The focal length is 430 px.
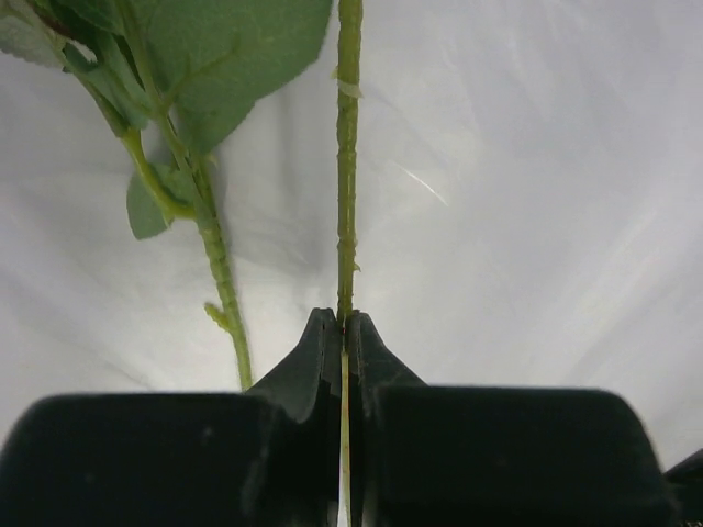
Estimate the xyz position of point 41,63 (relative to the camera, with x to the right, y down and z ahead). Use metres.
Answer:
(-0.077, -0.050, 0.106)

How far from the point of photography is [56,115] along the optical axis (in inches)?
4.47

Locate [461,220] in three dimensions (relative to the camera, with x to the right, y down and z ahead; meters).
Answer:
(0.042, -0.018, 0.165)

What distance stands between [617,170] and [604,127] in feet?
0.071

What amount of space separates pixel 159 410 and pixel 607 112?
17.4 centimetres

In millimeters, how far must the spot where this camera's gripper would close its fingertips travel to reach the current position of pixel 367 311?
32

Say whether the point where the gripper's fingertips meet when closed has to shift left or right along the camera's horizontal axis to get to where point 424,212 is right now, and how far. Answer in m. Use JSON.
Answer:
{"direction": "right", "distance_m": 0.030}

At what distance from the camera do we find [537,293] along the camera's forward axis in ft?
0.649

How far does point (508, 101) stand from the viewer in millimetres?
142

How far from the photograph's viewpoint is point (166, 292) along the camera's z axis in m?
0.152

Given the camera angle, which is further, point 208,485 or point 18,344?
point 18,344

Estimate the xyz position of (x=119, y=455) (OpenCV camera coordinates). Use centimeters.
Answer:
(-1.7, 1.4, 3.1)

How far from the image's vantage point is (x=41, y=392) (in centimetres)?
16.2

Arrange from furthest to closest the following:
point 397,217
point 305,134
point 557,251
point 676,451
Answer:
1. point 676,451
2. point 557,251
3. point 397,217
4. point 305,134

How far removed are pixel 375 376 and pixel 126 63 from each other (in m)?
0.085

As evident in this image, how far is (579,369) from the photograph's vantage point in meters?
0.241

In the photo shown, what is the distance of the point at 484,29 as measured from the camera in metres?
0.128

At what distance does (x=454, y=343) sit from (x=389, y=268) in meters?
0.059

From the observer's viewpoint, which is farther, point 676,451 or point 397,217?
point 676,451

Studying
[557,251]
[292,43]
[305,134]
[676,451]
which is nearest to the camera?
[292,43]

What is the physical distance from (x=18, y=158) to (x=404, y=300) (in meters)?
0.138

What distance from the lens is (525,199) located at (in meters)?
0.166

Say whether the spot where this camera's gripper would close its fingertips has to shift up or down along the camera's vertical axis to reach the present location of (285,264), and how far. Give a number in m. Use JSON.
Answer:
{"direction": "up", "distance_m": 0.019}

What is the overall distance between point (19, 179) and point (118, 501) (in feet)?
0.415

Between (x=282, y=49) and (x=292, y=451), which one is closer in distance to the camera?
(x=292, y=451)

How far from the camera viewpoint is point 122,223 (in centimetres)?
13.4

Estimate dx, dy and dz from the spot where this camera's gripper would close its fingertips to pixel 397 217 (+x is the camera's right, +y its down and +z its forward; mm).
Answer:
(20, -36, 8)
